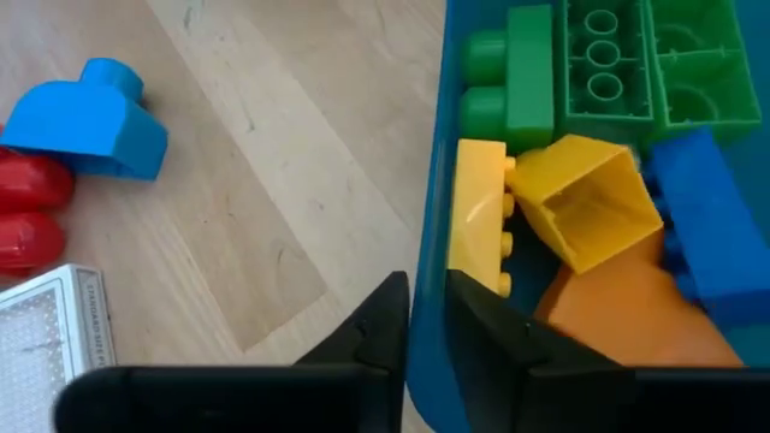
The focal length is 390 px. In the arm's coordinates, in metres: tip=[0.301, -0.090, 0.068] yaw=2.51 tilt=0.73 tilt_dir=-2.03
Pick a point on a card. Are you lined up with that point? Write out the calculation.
Card: at (49, 325)
Going straight down, the gripper lands at: (434, 314)
Gap right in the picture ≈ -0.169 m
Gap up in the picture ≈ -0.006 m
Picture right, in the arm's axes = (cos(yaw), sin(yaw)) = (cos(2.51), sin(2.51)) = (-0.807, 0.590)
Picture up, in the arm's axes = (-sin(yaw), cos(yaw)) = (-0.590, -0.807)
Move = gap right · picture right + gap up · picture up = -0.169 · (-0.807, 0.590) + (-0.006) · (-0.590, -0.807) = (0.140, -0.095) m
Goal = tip + move = (0.301, -0.090) + (0.140, -0.095) = (0.441, -0.185) m
Length of the move = √(0.140² + (-0.095)²) = 0.169 m
Lined up (within 0.02 m)? 0.169 ≥ 0.02, so no
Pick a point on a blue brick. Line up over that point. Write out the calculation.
Blue brick: at (89, 114)
Going straight down, the gripper lands at: (434, 314)
Gap right in the picture ≈ -0.161 m
Gap up in the picture ≈ 0.091 m
Picture right, in the arm's axes = (cos(yaw), sin(yaw)) = (cos(2.51), sin(2.51)) = (-0.807, 0.590)
Picture up, in the arm's axes = (-sin(yaw), cos(yaw)) = (-0.590, -0.807)
Move = gap right · picture right + gap up · picture up = -0.161 · (-0.807, 0.590) + 0.091 · (-0.590, -0.807) = (0.076, -0.168) m
Goal = tip + move = (0.301, -0.090) + (0.076, -0.168) = (0.377, -0.258) m
Length of the move = √(0.076² + (-0.168)²) = 0.184 m
Already lined up (within 0.02 m)? 0.184 ≥ 0.02, so no
